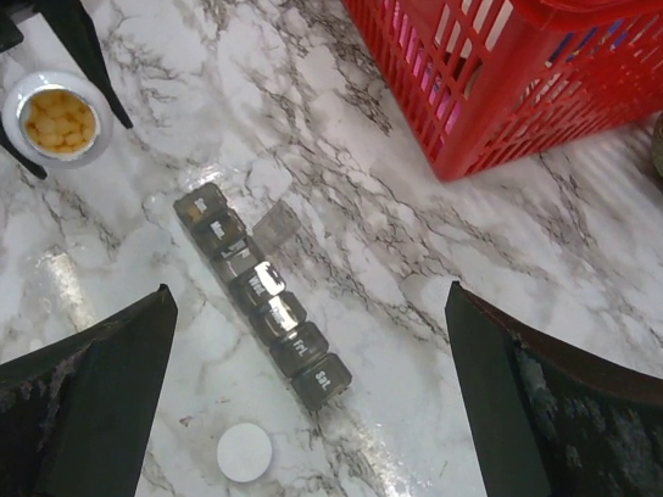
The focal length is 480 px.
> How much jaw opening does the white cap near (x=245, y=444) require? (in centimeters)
3.7
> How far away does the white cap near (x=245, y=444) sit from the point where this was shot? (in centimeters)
33.6
